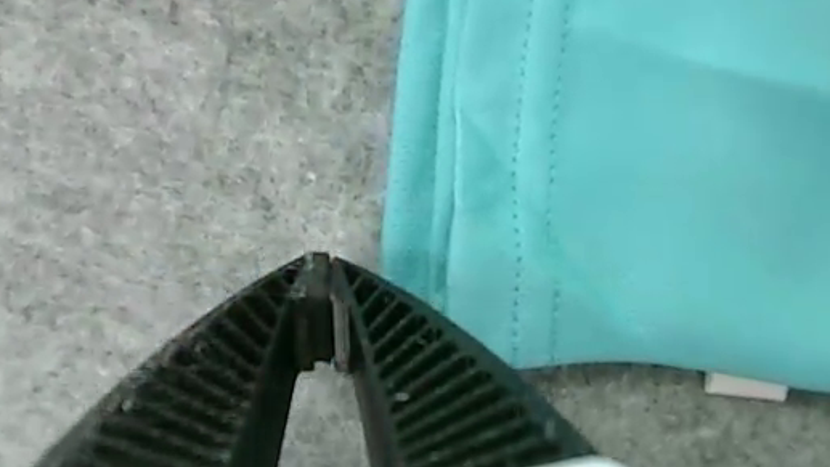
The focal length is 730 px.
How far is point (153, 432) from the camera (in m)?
0.087
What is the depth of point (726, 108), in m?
0.122
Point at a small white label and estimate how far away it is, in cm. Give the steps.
Pixel: (742, 385)
Opposite edges: (706, 382), (787, 392)
Size in the image = √((787 - 706)² + (392 - 382)²) = 82 px
Actual size ≈ 1.4 cm
Depth = focal length · actual size / size in the image = 730 · 1.4 / 82 = 12.5 cm
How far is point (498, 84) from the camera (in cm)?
12.6
